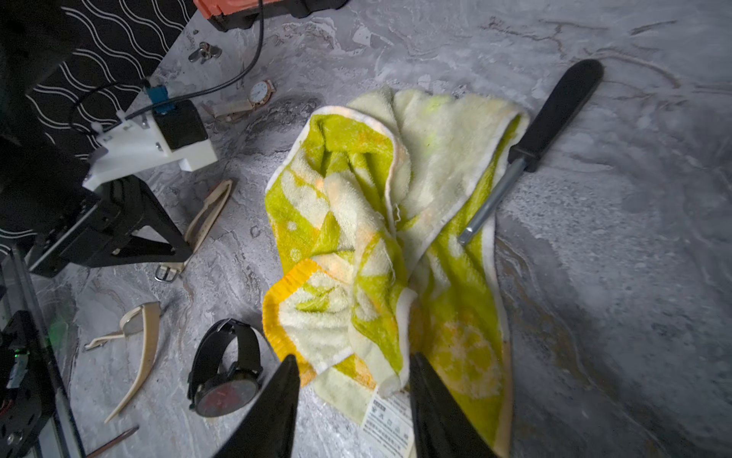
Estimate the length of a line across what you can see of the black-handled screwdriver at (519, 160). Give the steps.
Real span ≈ 14.2 cm
Edge pixels: (458, 242), (596, 60)
Apparent span = sqrt((596 - 458)^2 + (242 - 60)^2) = 228 px
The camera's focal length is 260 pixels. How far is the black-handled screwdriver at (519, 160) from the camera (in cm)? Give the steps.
Depth = focal length * real span / apparent span = 260 * 14.2 / 228 = 16.2 cm
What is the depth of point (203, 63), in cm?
43.4
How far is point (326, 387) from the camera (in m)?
0.177
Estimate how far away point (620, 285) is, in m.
0.138
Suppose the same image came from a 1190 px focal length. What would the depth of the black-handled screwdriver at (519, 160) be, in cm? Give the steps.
Depth = focal length * real span / apparent span = 1190 * 14.2 / 228 = 74.1 cm
